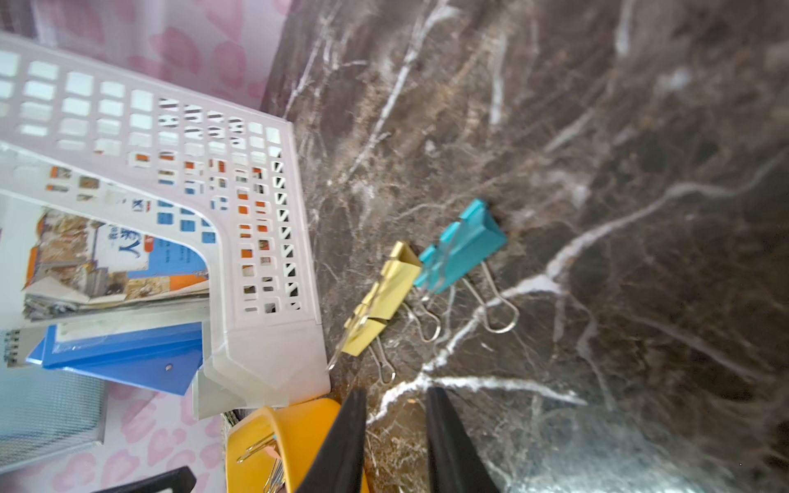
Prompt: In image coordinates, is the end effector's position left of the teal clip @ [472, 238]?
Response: yes

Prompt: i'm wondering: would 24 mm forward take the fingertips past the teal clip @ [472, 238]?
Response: no

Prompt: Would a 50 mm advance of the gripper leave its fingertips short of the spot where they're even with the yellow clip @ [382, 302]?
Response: yes

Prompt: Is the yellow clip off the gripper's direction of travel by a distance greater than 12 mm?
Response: yes

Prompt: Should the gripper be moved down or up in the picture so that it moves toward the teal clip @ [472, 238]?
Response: up

